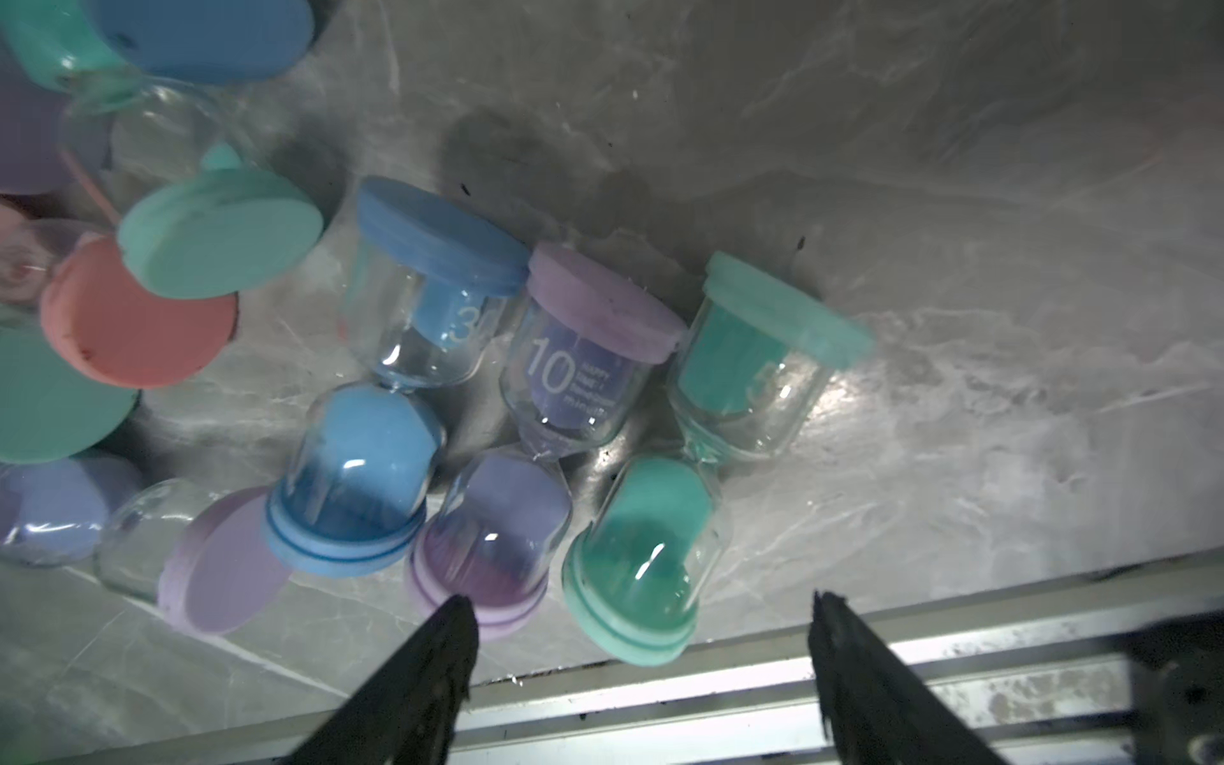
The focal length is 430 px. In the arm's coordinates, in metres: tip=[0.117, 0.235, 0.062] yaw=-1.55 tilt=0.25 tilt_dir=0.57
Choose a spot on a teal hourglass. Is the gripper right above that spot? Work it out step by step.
Teal hourglass: at (651, 530)
Where the gripper would land: (654, 540)
Gap right in the image ≈ -0.001 m
Gap up in the image ≈ 0.002 m
Image right, in the arm's axes = (cos(yaw), sin(yaw)) = (cos(-1.55), sin(-1.55)) = (0.021, -1.000)
Image up, in the arm's axes = (-sin(yaw), cos(yaw)) = (1.000, 0.021)
Move = gap right · image right + gap up · image up = -0.001 · (0.021, -1.000) + 0.002 · (1.000, 0.021) = (0.002, 0.001) m
Goal = tip + move = (0.117, 0.235) + (0.002, 0.001) = (0.119, 0.236) m
Distance to move = √(0.002² + 0.001²) = 0.002 m
Lined up (within 0.02 m)? 0.002 < 0.02, so yes
